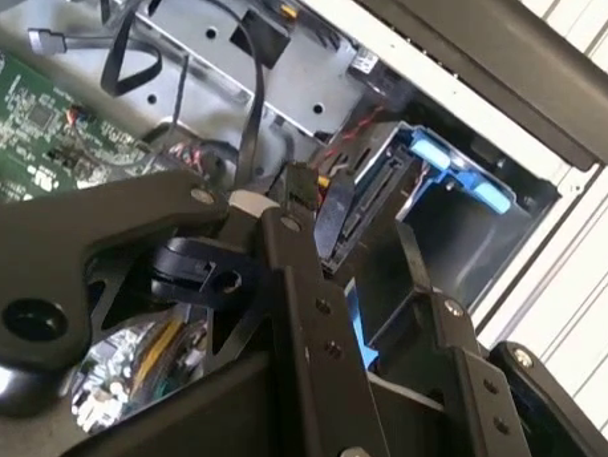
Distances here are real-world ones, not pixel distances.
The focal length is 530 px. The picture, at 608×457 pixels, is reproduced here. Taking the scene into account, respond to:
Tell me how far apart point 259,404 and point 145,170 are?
0.933ft

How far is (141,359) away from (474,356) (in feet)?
0.71

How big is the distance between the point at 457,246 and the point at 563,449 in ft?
0.58

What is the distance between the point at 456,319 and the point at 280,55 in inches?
6.94

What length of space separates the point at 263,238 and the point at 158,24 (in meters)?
0.18

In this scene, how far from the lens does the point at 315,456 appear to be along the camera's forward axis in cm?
6.3

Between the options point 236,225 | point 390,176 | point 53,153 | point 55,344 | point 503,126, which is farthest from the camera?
point 53,153

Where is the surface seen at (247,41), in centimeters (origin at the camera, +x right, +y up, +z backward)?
(-2.6, 8.8, -25.0)

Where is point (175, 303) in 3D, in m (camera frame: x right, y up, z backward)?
(-0.026, -0.015, -0.108)

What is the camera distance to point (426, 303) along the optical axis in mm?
120

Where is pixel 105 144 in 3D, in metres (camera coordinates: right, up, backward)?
(-0.124, 0.053, -0.334)

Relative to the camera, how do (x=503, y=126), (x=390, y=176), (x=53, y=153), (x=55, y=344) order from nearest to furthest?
(x=55, y=344), (x=503, y=126), (x=390, y=176), (x=53, y=153)

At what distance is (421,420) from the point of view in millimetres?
87

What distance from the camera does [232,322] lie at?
109 millimetres

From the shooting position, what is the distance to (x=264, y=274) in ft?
0.33

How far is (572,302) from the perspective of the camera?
0.39m

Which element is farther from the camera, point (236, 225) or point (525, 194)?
point (525, 194)

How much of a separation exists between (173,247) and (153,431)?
0.04 metres

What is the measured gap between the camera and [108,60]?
25.8cm

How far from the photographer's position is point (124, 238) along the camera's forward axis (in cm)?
8.7

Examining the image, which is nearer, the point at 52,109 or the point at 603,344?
the point at 52,109

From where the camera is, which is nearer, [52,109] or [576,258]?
[52,109]

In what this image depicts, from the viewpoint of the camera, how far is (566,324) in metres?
0.39
